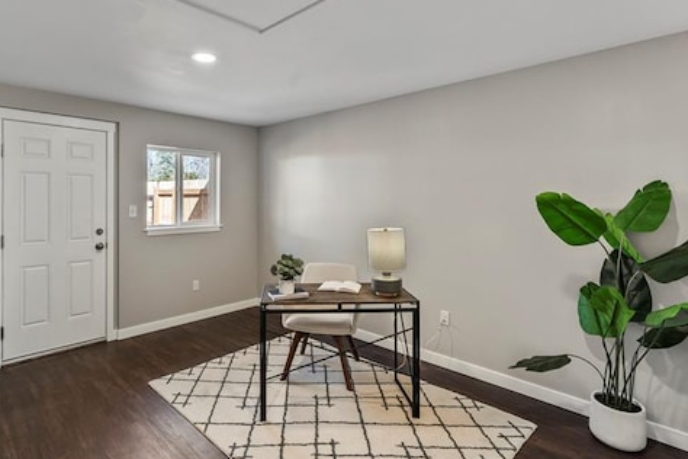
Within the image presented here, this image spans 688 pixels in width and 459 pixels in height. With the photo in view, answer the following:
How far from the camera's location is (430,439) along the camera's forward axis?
2401 millimetres

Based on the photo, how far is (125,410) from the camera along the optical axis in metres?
2.49

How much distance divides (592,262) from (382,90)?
1993 mm

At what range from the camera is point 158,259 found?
3.98 metres

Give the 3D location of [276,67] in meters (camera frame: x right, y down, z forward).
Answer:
(-0.50, -1.18, 2.68)

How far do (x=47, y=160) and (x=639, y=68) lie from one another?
14.6 ft

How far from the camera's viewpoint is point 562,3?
6.40ft

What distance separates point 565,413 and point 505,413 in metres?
0.39

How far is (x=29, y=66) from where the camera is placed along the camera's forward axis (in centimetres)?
243

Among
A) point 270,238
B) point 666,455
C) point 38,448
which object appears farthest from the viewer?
point 270,238

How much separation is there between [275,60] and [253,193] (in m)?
2.63

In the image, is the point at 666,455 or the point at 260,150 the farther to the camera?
the point at 260,150

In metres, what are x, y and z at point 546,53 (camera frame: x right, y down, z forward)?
(1.29, -1.16, 2.61)

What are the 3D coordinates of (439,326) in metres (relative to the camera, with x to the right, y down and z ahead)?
(0.77, 0.79, 3.45)

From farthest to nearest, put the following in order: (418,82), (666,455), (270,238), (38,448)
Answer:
(270,238) → (418,82) → (666,455) → (38,448)

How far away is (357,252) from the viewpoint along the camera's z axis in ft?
13.1

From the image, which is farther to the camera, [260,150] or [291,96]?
[260,150]

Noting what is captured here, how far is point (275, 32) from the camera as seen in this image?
2108 millimetres

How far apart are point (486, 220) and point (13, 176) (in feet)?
12.7

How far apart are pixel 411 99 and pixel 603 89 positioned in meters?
1.37

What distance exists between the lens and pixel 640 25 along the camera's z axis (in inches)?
88.5

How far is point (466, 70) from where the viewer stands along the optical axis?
290 centimetres

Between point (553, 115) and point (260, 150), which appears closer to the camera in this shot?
point (553, 115)
